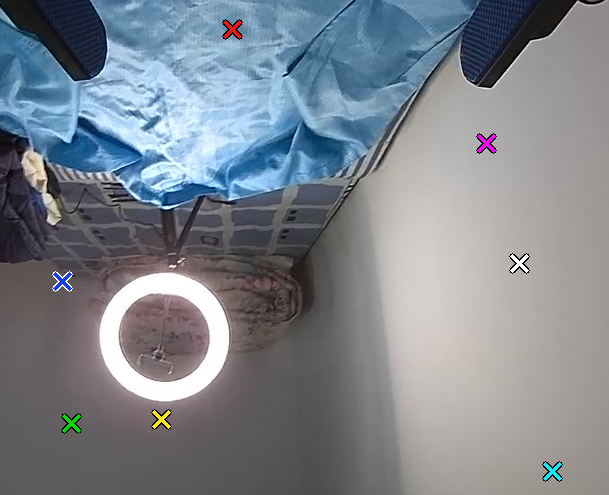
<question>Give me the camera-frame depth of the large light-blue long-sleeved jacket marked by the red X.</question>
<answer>50.3 cm.</answer>
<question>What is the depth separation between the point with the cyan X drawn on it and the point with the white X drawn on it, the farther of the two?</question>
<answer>9.7 cm.</answer>
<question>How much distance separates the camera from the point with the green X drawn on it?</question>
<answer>163.3 cm.</answer>
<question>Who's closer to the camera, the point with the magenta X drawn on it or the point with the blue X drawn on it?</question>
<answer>The point with the magenta X drawn on it.</answer>
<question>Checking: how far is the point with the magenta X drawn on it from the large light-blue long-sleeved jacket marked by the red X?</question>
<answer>37.3 cm.</answer>
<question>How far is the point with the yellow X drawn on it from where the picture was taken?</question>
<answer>170.5 cm.</answer>
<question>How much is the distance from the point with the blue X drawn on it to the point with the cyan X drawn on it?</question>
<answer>202.2 cm.</answer>
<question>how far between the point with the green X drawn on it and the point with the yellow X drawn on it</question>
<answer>43.5 cm.</answer>
